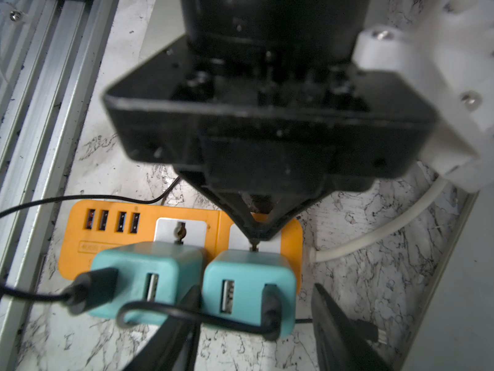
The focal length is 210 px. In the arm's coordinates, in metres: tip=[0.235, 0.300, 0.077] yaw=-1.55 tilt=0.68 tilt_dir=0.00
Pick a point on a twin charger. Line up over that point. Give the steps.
Twin charger: pixel (149, 260)
Going straight down, the gripper lands at: (260, 298)
Gap right in the image: about -0.049 m
Gap up in the image: about 0.016 m
Image right, in the arm's axes = (cos(yaw), sin(yaw)) = (cos(-1.55), sin(-1.55)) = (0.021, -1.000)
Image up, in the arm's axes = (-sin(yaw), cos(yaw)) = (1.000, 0.021)
Move = gap right * image right + gap up * image up = -0.049 * (0.021, -1.000) + 0.016 * (1.000, 0.021) = (0.015, 0.049) m
New position = tip + move = (0.235, 0.300) + (0.015, 0.049) = (0.250, 0.349) m
Length of the move = sqrt(0.015^2 + 0.049^2) = 0.051 m
Lined up before the move (within 0.02 m)? 0.051 >= 0.02, so no
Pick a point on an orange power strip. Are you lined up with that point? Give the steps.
Orange power strip: pixel (75, 256)
Going straight down, the gripper lands at: (260, 298)
Gap right in the image: about -0.120 m
Gap up in the image: about 0.011 m
Image right, in the arm's axes = (cos(yaw), sin(yaw)) = (cos(-1.55), sin(-1.55)) = (0.021, -1.000)
Image up, in the arm's axes = (-sin(yaw), cos(yaw)) = (1.000, 0.021)
Move = gap right * image right + gap up * image up = -0.120 * (0.021, -1.000) + 0.011 * (1.000, 0.021) = (0.008, 0.120) m
New position = tip + move = (0.235, 0.300) + (0.008, 0.120) = (0.243, 0.420) m
Length of the move = sqrt(0.008^2 + 0.120^2) = 0.120 m
Lined up (within 0.02 m)? 0.120 >= 0.02, so no
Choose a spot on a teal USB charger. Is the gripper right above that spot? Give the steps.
Teal USB charger: pixel (249, 266)
Going straight down, the gripper lands at: (260, 298)
Gap right in the image: about -0.005 m
Gap up in the image: about 0.014 m
Image right, in the arm's axes = (cos(yaw), sin(yaw)) = (cos(-1.55), sin(-1.55)) = (0.021, -1.000)
Image up, in the arm's axes = (-sin(yaw), cos(yaw)) = (1.000, 0.021)
Move = gap right * image right + gap up * image up = -0.005 * (0.021, -1.000) + 0.014 * (1.000, 0.021) = (0.014, 0.005) m
New position = tip + move = (0.235, 0.300) + (0.014, 0.005) = (0.249, 0.305) m
Length of the move = sqrt(0.014^2 + 0.005^2) = 0.015 m
Lined up (within 0.02 m)? 0.015 < 0.02, so yes
